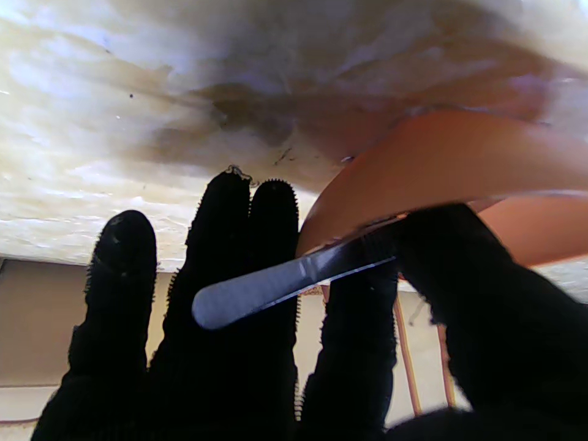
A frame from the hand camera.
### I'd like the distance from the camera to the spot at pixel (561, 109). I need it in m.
0.110 m.

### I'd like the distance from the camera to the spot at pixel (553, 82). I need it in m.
0.099 m.

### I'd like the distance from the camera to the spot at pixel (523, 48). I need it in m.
0.087 m.

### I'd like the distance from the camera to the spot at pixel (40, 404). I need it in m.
0.241 m.

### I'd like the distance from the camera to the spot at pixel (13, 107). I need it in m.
0.094 m.

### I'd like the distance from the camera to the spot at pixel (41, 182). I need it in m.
0.141 m.

